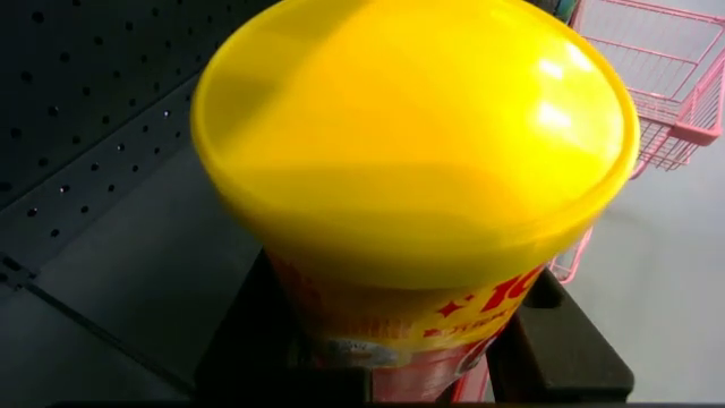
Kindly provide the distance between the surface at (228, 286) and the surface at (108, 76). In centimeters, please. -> approx. 17.4 centimetres
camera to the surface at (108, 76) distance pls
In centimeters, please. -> approx. 26.3 centimetres
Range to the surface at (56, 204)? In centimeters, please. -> approx. 26.2 centimetres
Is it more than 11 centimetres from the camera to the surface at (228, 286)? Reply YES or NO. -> YES
